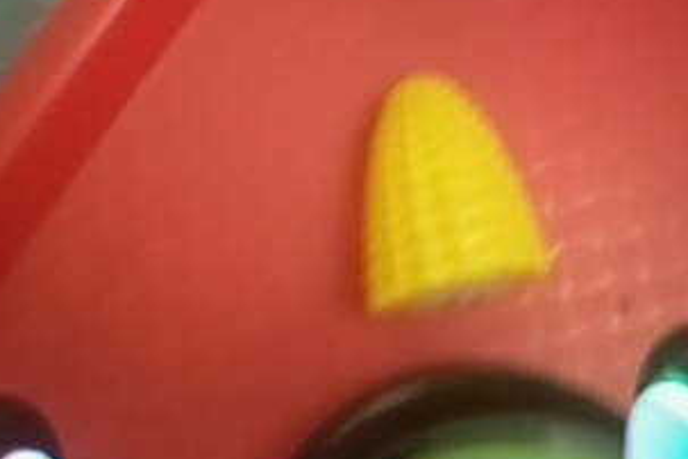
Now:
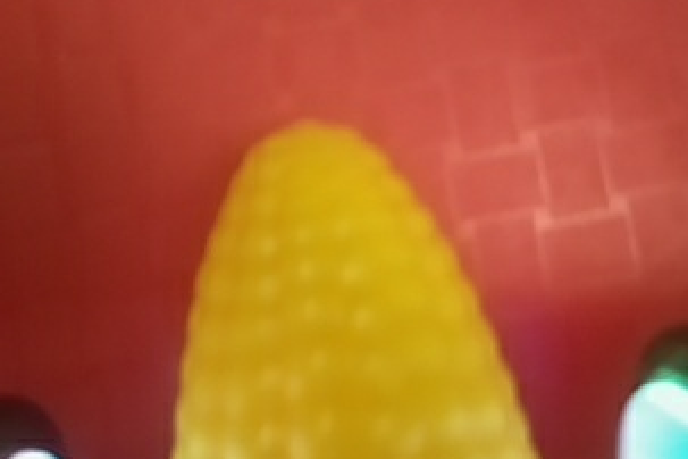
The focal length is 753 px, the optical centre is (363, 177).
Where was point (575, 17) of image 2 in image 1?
[545, 32]
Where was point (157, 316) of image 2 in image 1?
[339, 186]
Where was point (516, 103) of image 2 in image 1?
[517, 76]
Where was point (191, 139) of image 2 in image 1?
[352, 96]
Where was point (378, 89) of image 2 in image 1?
[446, 70]
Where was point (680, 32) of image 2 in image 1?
[599, 38]
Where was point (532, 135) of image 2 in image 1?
[525, 91]
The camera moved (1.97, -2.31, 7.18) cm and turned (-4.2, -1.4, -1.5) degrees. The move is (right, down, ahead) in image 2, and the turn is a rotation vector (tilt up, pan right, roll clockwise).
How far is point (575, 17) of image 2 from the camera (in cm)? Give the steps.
In image 1: (545, 32)
Lens distortion: small
Corrected for the turn = (545, 32) rotated by (4.2, 1.4, 1.5) degrees = (572, -22)
Shift in y = -22 − 17 = -39 px
Pixels from centre = -22 − 177 = -199 px
Depth = (focal length × move down − pixels from centre × move ahead) ÷ shift = (753 × (-2.31) − (-199) × 7.18) ÷ (-39) = (-1739.43 − (-1428.82)) ÷ (-39) = -310.61 ÷ (-39) = 8.0 cm
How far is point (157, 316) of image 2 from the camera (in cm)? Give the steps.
In image 1: (339, 186)
Lens distortion: small
Corrected for the turn = (339, 186) rotated by (4.2, 1.4, 1.5) degrees = (358, 130)
Shift in x = 358 − 157 = 201 px
Pixels from centre = 358 − 363 = -5 px
Depth = (focal length × move right − pixels from centre × move ahead) ÷ shift = (753 × 1.97 − (-5) × 7.18) ÷ 201 = (1483.41 − (-35.9)) ÷ 201 = 1519.31 ÷ 201 = 7.6 cm
